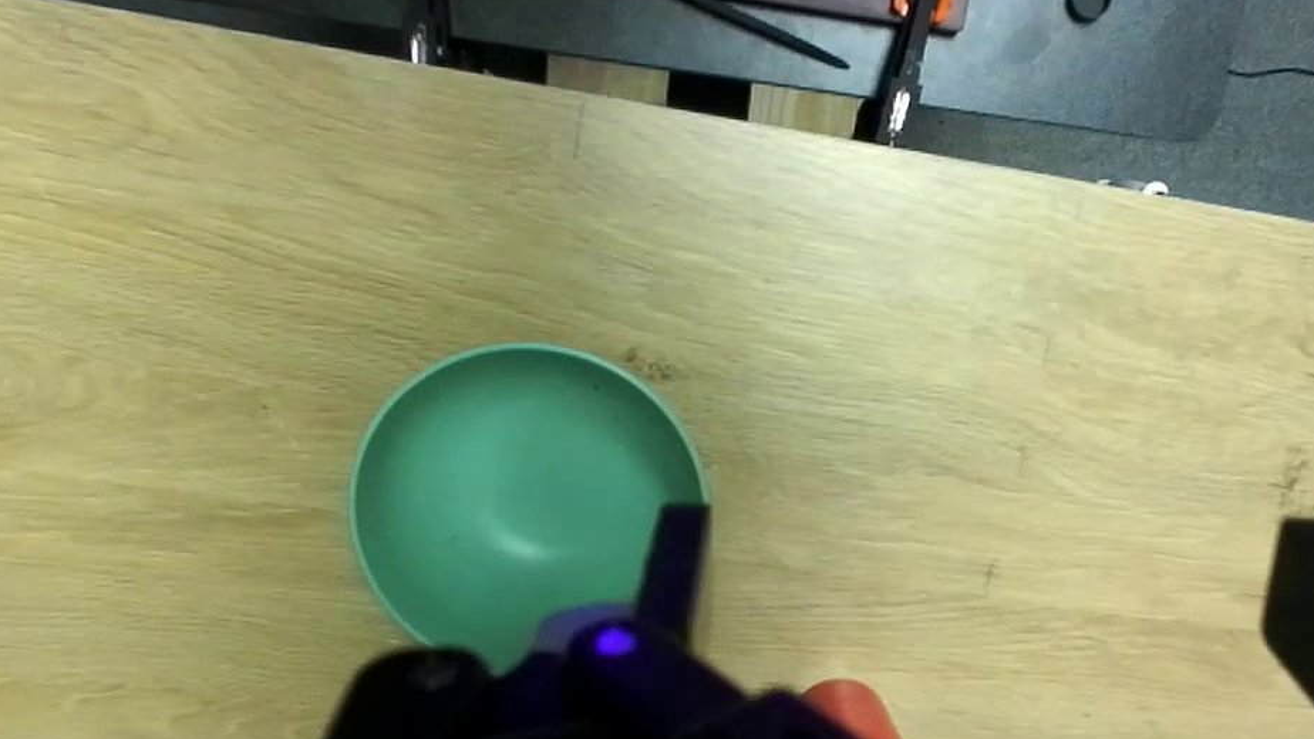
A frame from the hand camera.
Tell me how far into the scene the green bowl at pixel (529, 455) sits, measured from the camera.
approximately 49.5 centimeters

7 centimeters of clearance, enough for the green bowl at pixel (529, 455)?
no

